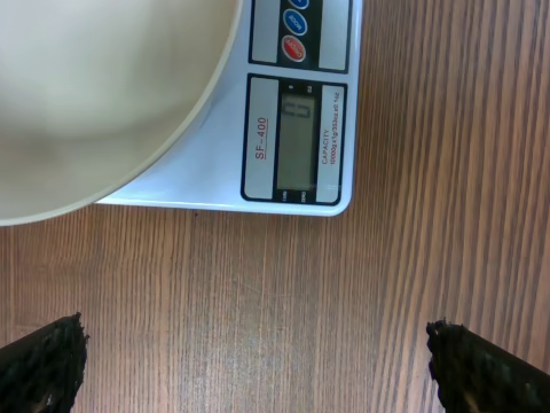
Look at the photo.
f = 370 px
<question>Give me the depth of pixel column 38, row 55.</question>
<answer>0.176 m.</answer>
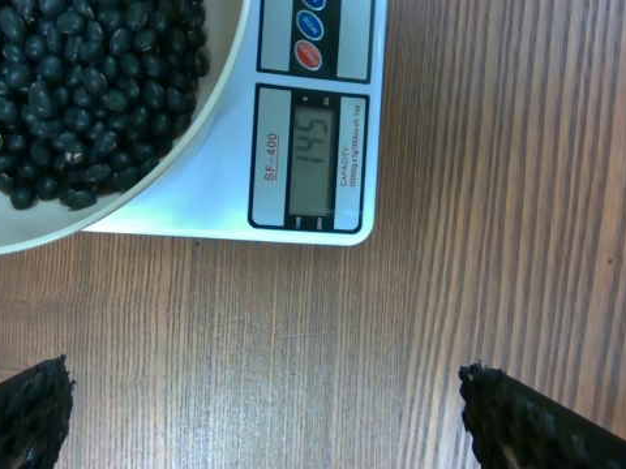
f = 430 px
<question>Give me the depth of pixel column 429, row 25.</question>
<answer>0.225 m.</answer>
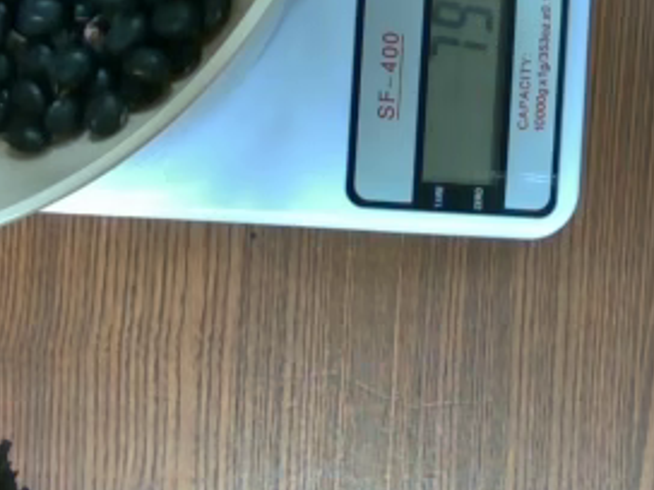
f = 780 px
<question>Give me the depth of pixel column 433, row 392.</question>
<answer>0.222 m.</answer>
